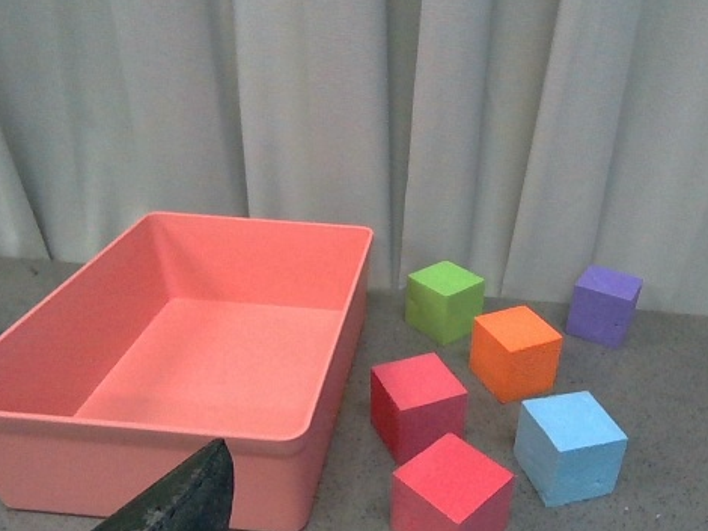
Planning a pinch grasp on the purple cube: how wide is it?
approx. 7 centimeters
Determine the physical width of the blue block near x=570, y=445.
approx. 9 centimeters
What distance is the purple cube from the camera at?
approx. 62 centimeters
